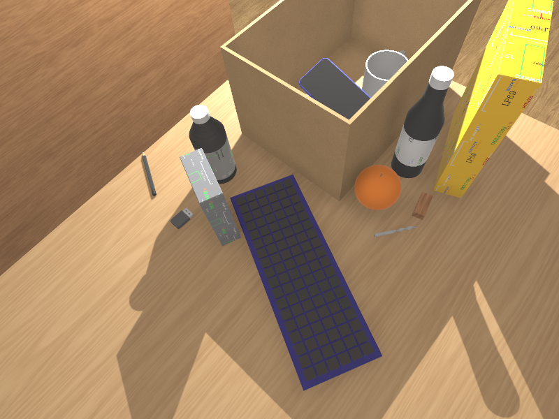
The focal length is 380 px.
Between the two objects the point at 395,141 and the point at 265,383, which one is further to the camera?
the point at 395,141

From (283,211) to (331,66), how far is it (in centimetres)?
29.0

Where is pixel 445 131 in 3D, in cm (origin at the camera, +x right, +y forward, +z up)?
(33.8, 77.6, 15.9)

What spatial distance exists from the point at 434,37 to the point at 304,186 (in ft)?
1.080

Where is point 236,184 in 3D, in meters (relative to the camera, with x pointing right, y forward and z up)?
(-0.085, 0.755, 0.051)

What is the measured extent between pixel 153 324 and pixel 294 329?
0.237m

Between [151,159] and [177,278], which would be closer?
[177,278]

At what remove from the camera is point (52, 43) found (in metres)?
0.849

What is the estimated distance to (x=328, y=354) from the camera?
22.85 inches

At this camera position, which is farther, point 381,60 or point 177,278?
point 381,60

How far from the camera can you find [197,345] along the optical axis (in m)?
0.617

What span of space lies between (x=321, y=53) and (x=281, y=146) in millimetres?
283

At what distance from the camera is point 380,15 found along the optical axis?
820mm

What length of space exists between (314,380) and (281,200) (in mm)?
313

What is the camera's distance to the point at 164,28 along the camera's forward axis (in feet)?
3.455

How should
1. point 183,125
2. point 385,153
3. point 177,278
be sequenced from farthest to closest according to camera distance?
point 183,125
point 385,153
point 177,278

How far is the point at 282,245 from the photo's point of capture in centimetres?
66.9

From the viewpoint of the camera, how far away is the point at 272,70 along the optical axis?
756mm

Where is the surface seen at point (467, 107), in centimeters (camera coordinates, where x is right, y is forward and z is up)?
(30.9, 62.5, 16.8)

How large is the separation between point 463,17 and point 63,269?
32.70 inches

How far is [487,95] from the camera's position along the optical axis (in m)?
0.498

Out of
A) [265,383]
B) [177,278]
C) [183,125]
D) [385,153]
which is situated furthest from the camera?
[183,125]

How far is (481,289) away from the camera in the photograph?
625 millimetres
